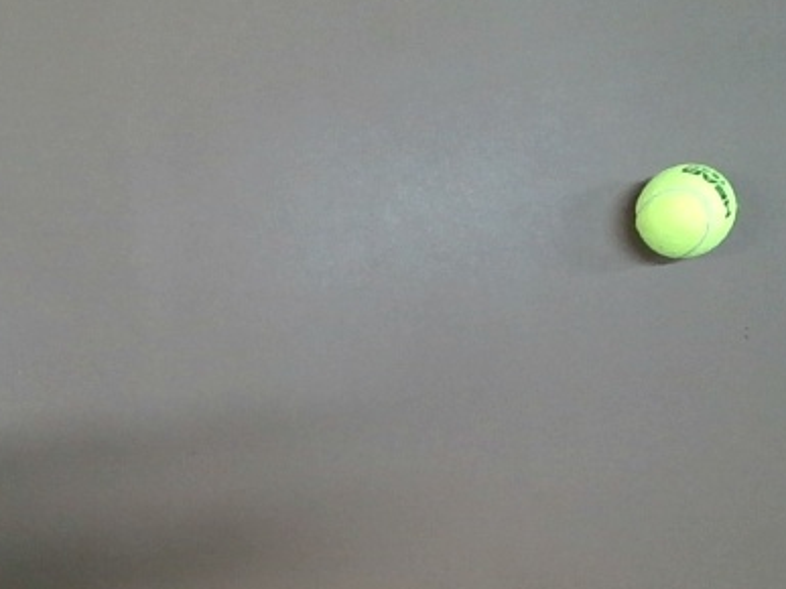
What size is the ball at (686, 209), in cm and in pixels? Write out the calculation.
True size ≈ 6.3 cm
Opposite edges: (686, 165), (686, 256)
Size in pixels = 256 − 165 = 91 px
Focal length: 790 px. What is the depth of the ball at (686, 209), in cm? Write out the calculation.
Distance from the camera = focal length × true size / size in pixels = 790 × 6.3 / 91 = 54.7 cm
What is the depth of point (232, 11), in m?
0.586
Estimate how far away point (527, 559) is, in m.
0.644
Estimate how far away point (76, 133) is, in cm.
60.3
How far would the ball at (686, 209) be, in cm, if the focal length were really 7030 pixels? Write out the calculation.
Distance from the camera = focal length × true size / size in pixels = 7030 × 6.3 / 91 = 486.7 cm
